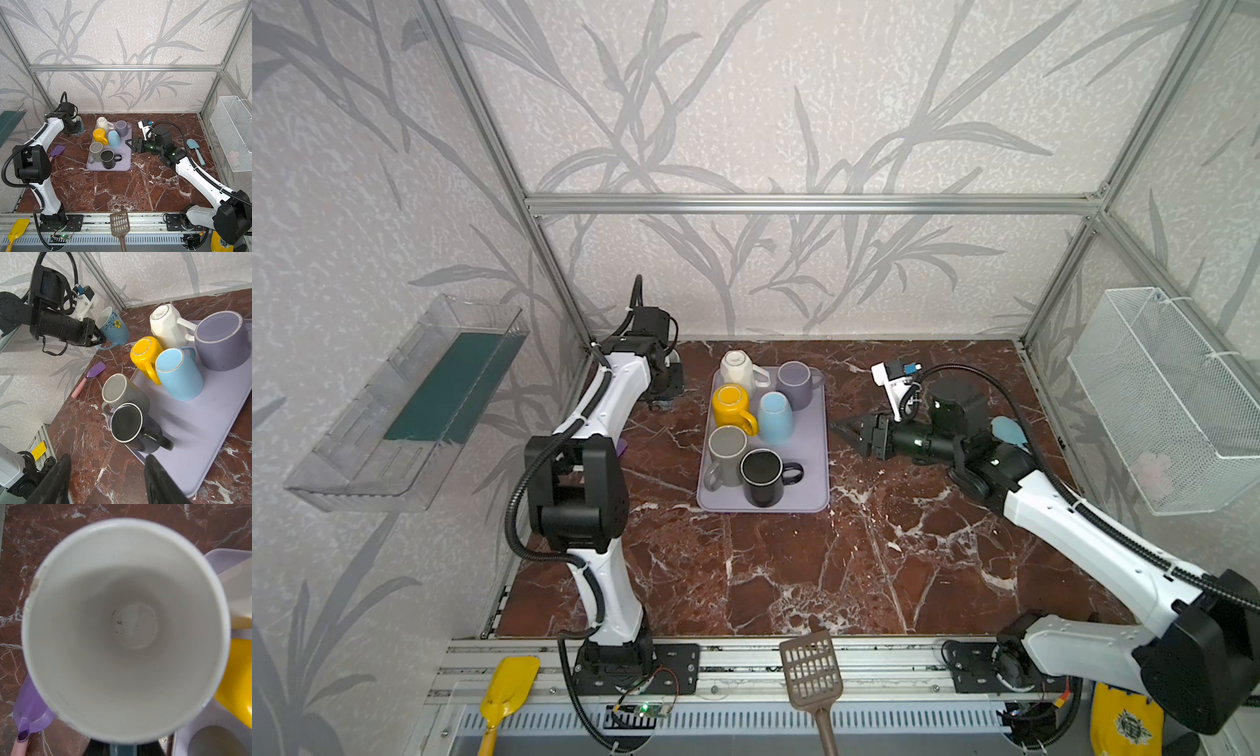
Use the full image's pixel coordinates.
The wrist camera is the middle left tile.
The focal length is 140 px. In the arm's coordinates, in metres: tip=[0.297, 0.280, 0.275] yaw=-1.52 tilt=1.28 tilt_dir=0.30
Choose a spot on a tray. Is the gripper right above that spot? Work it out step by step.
Tray: pixel (214, 426)
Going straight down, the gripper lands at: (199, 491)
Error right in the picture ≈ 0.065 m
Error up in the picture ≈ 0.091 m
Picture right, in the arm's axes = (cos(yaw), sin(yaw)) = (cos(-1.52), sin(-1.52)) = (0.051, -0.999)
Picture up, in the arm's axes = (-sin(yaw), cos(yaw)) = (0.999, 0.051)
Move = error right × picture right + error up × picture up = 0.065 × (0.051, -0.999) + 0.091 × (0.999, 0.051) = (0.094, -0.060) m
Target = tip + move = (0.297, 0.280) + (0.094, -0.060) = (0.391, 0.220) m
Length of the move = √(0.094² + (-0.060)²) = 0.112 m
Lined up (within 0.02 m)? 0.112 ≥ 0.02, so no
